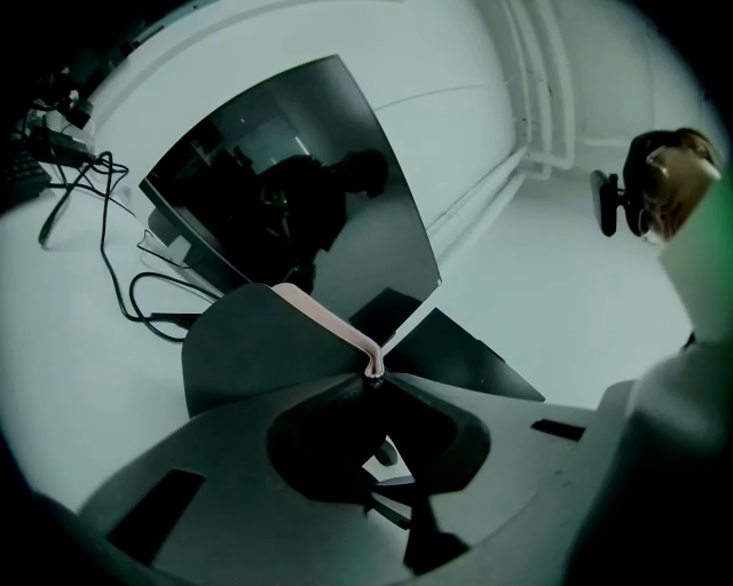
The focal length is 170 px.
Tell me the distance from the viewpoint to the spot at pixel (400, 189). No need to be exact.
316 millimeters
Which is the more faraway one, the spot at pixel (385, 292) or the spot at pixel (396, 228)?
The spot at pixel (385, 292)
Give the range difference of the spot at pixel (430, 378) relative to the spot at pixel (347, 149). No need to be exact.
304 millimeters
